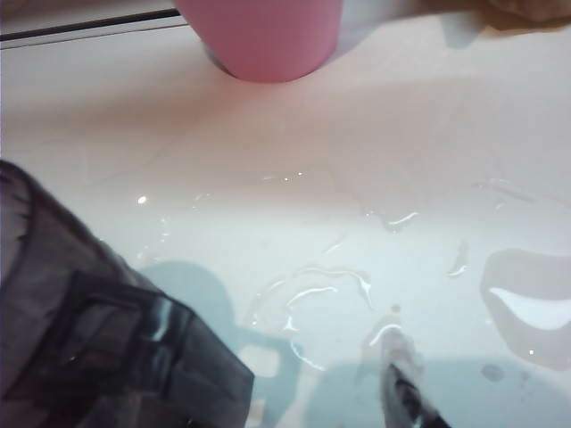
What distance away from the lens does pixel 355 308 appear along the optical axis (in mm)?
160

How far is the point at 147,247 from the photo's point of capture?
0.691 feet

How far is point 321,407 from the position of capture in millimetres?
142

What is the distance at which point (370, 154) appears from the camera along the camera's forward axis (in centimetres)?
20.6

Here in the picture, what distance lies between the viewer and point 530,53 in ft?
0.713

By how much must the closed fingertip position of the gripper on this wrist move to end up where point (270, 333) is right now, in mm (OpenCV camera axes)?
(1, 11, 68)

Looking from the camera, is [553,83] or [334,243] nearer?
[334,243]

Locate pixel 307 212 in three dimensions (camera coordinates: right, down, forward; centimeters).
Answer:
(0.8, 0.0, 19.5)

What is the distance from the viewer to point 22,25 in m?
0.477

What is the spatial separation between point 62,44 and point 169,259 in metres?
0.326

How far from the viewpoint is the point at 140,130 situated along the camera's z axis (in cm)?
27.6

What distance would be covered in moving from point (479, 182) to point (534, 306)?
59 millimetres

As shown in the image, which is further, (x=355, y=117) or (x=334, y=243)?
(x=355, y=117)

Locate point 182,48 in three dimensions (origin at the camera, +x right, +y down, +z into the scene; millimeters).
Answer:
(-87, -133, 329)

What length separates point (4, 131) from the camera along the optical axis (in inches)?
12.98

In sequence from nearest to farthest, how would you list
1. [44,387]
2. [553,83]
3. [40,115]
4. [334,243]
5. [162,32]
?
[44,387] → [334,243] → [553,83] → [40,115] → [162,32]

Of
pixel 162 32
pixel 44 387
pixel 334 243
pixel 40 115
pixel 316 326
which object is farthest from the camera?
pixel 162 32

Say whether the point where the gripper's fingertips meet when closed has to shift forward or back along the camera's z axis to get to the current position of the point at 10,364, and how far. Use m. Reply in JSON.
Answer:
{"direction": "back", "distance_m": 0.019}

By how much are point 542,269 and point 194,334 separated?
0.127 metres

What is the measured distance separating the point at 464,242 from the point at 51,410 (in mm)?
146

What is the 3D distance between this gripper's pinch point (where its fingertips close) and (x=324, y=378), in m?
0.060

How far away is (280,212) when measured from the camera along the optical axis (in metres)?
0.200

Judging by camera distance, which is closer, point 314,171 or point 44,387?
point 44,387

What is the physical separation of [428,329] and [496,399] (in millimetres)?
29

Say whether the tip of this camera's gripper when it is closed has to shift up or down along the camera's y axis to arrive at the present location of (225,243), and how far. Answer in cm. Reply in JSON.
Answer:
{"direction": "up", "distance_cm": 2.2}

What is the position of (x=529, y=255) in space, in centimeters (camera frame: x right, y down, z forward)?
(9.0, 1.6, 15.3)
